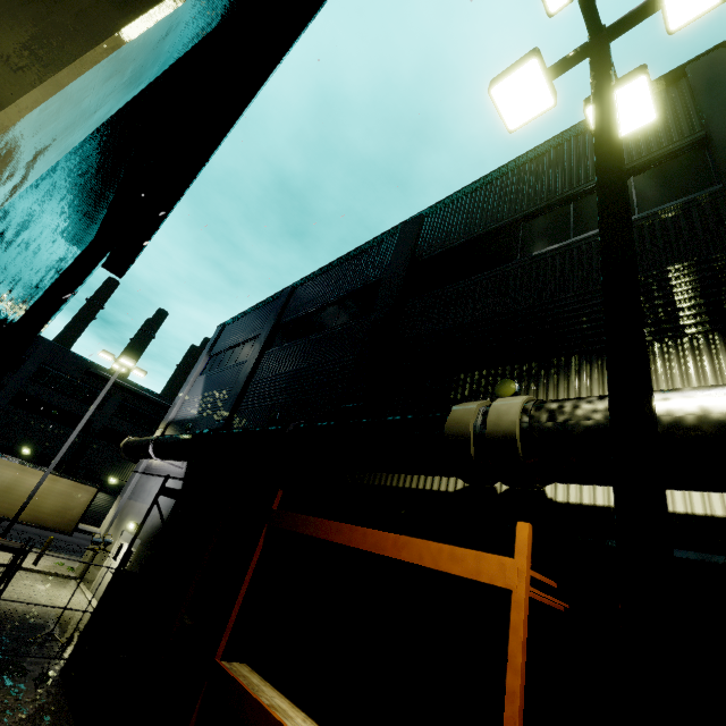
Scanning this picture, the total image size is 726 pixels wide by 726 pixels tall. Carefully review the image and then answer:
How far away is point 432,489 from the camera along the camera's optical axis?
22.1ft

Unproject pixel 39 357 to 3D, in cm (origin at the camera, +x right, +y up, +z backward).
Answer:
(-3282, 52, -3678)

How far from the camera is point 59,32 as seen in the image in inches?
85.9

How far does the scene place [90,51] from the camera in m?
2.29

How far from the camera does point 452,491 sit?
6457 mm

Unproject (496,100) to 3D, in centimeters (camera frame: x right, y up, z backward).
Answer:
(182, 358, -495)

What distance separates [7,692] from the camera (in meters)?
7.27

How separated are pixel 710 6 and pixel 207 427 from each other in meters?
17.8

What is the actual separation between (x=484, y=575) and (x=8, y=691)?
33.5 feet

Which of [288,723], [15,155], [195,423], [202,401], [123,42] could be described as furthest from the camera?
[202,401]

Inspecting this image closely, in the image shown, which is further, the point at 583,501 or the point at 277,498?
the point at 277,498

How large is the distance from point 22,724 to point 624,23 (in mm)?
13907

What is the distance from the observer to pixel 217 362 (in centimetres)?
2125

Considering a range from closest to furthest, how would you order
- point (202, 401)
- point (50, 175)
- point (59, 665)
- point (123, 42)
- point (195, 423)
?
1. point (123, 42)
2. point (50, 175)
3. point (59, 665)
4. point (195, 423)
5. point (202, 401)

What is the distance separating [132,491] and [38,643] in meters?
9.61

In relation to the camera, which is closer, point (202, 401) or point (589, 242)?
point (589, 242)

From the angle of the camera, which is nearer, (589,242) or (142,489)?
(589,242)

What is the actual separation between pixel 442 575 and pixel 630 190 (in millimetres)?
8351

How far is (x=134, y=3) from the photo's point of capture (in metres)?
2.54

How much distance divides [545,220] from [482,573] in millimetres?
8238

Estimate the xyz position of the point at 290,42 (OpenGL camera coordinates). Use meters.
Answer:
(-1.04, 4.62, -5.23)

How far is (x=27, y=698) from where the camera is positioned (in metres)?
7.30

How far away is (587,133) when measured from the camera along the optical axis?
928 centimetres
